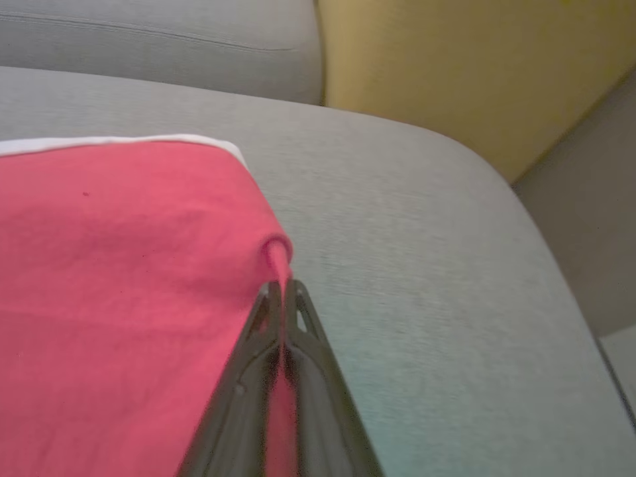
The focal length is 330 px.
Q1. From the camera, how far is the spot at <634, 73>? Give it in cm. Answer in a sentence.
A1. The spot at <634, 73> lies at roughly 41.4 cm from the camera.

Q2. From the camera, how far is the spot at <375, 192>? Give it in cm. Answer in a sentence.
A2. The spot at <375, 192> lies at roughly 24.8 cm from the camera.

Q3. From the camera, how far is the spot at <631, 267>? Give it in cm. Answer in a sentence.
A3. The spot at <631, 267> lies at roughly 41.0 cm from the camera.

